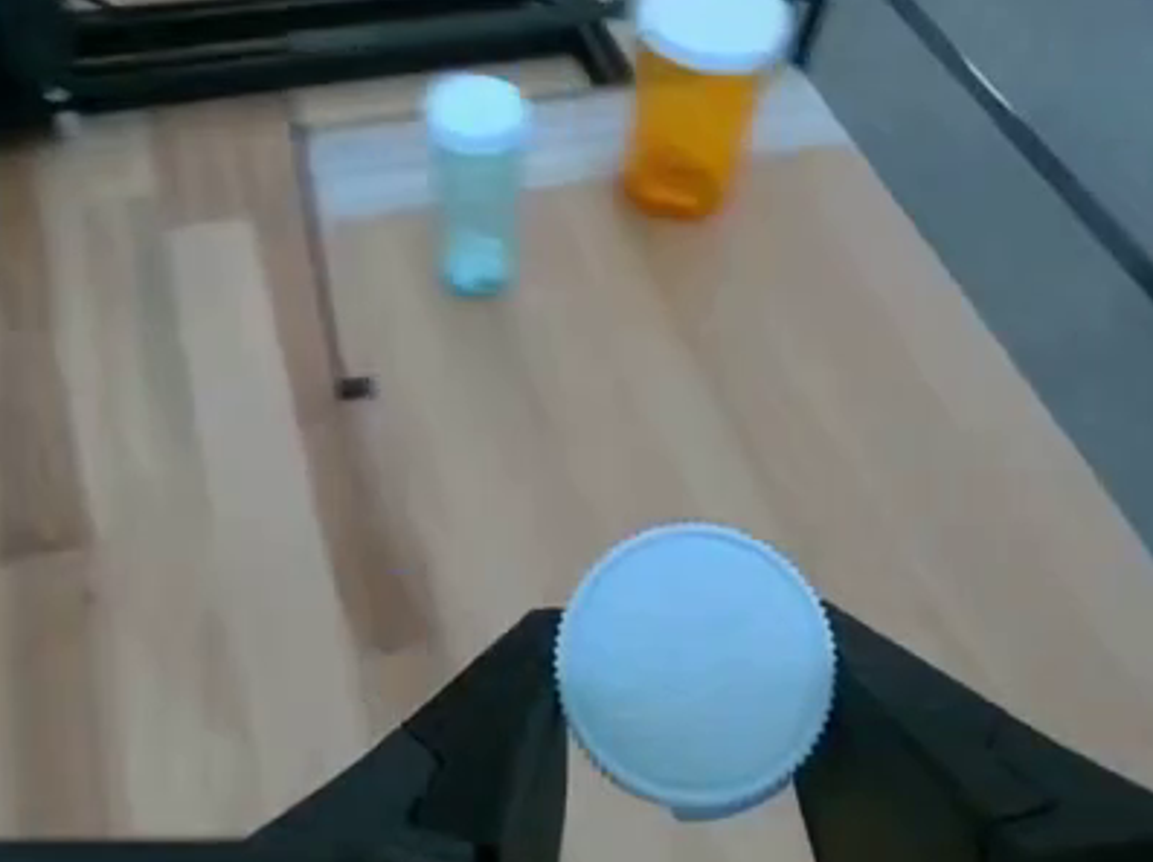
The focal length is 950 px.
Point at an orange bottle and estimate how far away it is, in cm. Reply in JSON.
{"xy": [713, 15], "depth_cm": 27.4}
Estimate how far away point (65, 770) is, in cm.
34.4
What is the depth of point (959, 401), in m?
0.283
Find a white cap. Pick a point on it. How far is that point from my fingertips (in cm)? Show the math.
Where the fingertips would meet: pixel (668, 649), depth ≈ 10.9 cm
White cap: pixel (692, 651), depth ≈ 8.6 cm
Ahead = object depth - fingertip depth = 8.6 - 10.9 = -2.3 cm
Right of the fingertips ≈ 0.0 cm
Down from the fingertips ≈ -0.4 cm
Total distance = sqrt(ahead^2 + right^2 + down^2) = sqrt((-2.3)^2 + 0.0^2 + (-0.4)^2) = 2.3 cm
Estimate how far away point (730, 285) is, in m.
0.303
